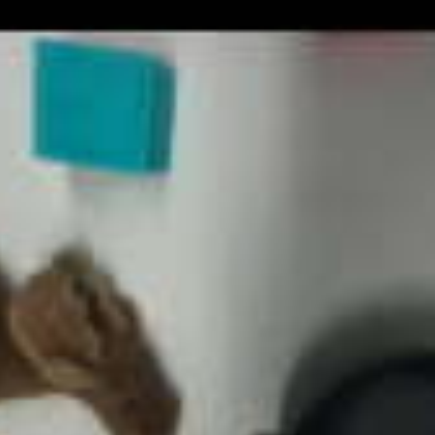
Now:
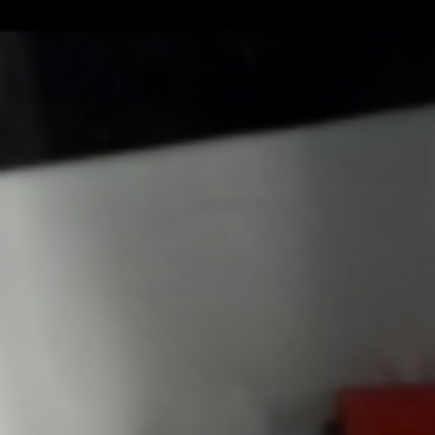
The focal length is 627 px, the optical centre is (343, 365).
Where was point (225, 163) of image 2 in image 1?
out of view
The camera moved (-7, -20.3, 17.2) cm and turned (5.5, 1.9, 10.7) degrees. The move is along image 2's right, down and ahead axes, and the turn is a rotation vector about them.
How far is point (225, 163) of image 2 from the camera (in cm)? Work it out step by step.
Same point in image 1: out of view, so can't triangulate
Estimated depth: about 15.8 cm
